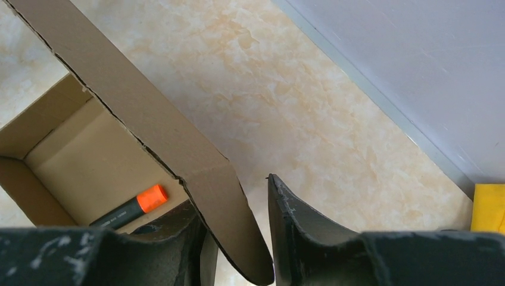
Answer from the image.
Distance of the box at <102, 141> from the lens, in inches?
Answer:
roughly 14.7 inches
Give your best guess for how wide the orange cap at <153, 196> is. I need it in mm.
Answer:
roughly 36 millimeters
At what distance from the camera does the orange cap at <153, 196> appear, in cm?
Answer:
roughly 33.9 centimeters
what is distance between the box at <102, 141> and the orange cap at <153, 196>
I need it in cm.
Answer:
roughly 11.9 centimeters
